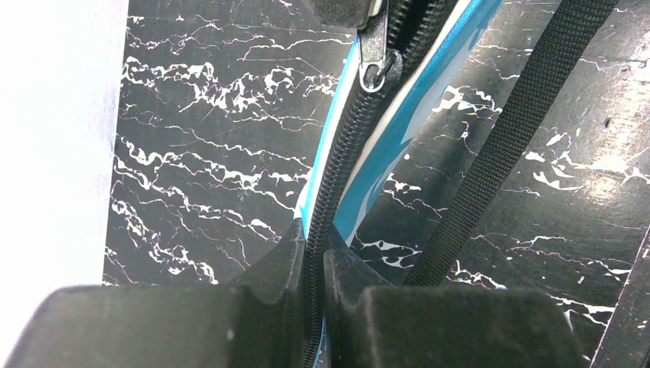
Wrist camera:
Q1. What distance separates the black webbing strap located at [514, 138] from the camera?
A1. Around 15.8 centimeters.

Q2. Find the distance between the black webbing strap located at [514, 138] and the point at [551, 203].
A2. Around 16.8 centimeters.

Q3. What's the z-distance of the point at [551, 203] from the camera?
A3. Around 28.3 centimeters.

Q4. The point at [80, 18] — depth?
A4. Around 49.8 centimeters.

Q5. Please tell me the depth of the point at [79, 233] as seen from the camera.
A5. Around 58.0 centimeters.

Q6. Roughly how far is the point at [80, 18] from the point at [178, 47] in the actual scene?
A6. Around 16.3 centimeters.

